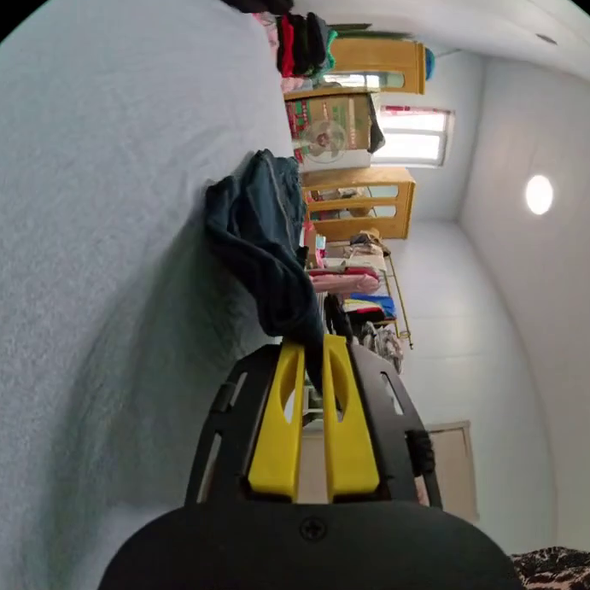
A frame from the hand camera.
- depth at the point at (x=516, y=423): 1.6 m
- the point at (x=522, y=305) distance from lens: 2.2 m
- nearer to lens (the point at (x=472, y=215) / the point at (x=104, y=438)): the point at (x=104, y=438)
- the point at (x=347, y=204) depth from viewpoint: 3.4 m
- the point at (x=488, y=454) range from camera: 1.5 m
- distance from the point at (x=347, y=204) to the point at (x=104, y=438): 3.7 m
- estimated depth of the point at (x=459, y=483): 1.4 m
